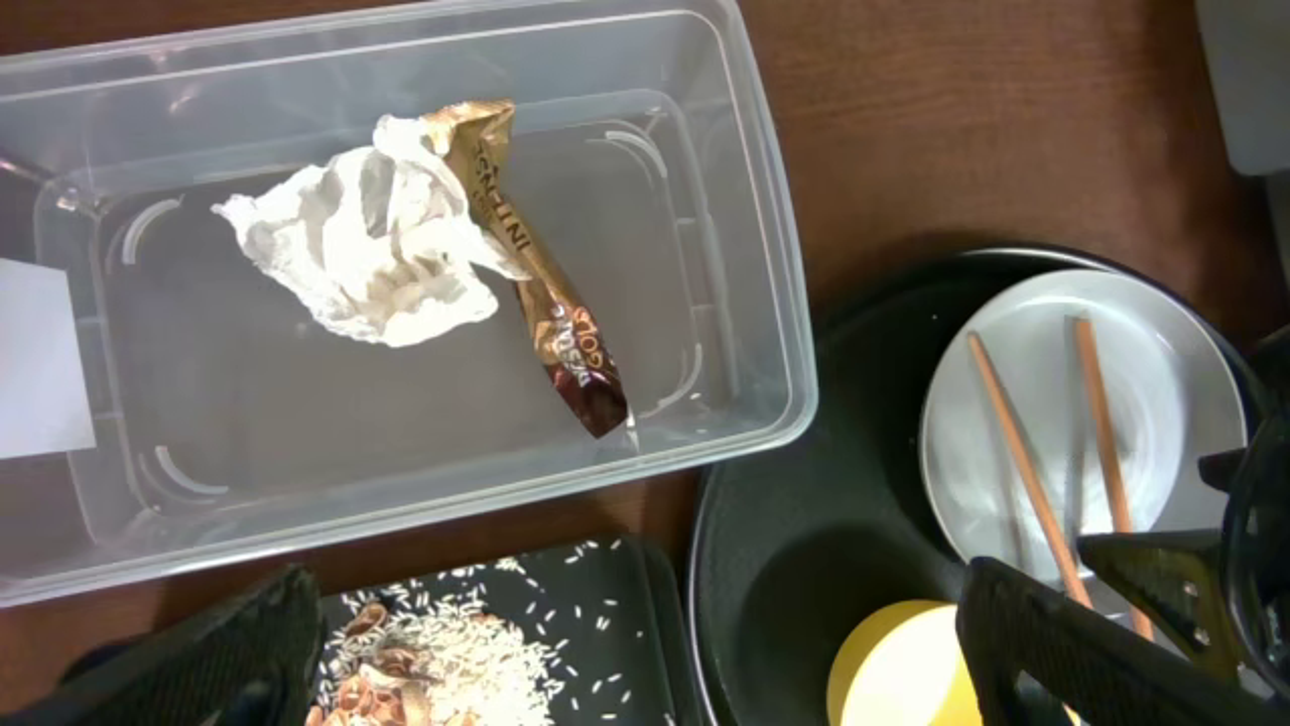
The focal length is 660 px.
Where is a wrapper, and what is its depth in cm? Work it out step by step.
Position in the image: (468, 128)
Opposite edges: (462, 103), (590, 432)
Size in the image = √((590 - 462)² + (432 - 103)²) = 353 px
Real size ≈ 16.0 cm
Depth = focal length × real size / size in the image = 660 × 16.0 / 353 = 29.9 cm
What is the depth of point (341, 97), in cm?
28.7
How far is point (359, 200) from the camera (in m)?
0.30
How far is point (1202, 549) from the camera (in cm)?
24.6
